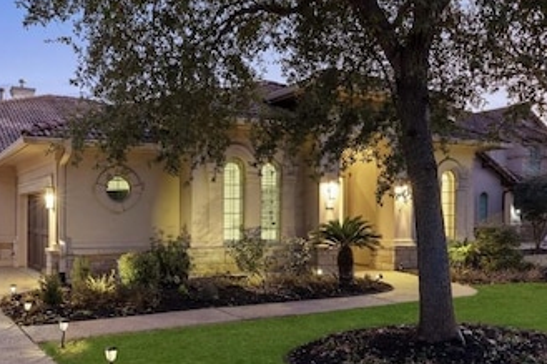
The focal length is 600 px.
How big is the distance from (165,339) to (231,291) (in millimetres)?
3805

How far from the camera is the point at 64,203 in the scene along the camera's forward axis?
13.0 meters

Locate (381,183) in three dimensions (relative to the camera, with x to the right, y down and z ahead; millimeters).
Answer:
(1714, 39, 9642)

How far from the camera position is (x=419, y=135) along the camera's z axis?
270 inches

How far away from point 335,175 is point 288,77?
6.13m

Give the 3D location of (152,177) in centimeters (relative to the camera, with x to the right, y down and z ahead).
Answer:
(-288, -10, 1411)

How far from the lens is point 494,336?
289 inches

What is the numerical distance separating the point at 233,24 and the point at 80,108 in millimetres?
2973

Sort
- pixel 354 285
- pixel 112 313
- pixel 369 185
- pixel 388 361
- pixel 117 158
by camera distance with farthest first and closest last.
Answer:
1. pixel 369 185
2. pixel 354 285
3. pixel 112 313
4. pixel 117 158
5. pixel 388 361

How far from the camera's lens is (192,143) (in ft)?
25.6

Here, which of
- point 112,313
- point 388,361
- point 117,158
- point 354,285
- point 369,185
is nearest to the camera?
point 388,361

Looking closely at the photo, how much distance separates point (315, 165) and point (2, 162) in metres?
10.3

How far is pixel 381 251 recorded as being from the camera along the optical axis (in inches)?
636

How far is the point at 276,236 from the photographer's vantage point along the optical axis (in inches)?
584

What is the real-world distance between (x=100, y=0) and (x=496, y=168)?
68.5 ft

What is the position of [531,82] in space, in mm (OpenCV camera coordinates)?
(3020, -1160, 7231)

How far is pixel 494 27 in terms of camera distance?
5746mm

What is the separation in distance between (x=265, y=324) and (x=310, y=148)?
11.0 feet

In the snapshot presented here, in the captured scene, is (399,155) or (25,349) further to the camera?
(399,155)

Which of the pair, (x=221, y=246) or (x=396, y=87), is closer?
(x=396, y=87)

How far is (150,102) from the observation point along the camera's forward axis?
7.47m

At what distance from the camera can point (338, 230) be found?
42.7ft

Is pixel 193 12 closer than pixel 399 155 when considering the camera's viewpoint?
Yes
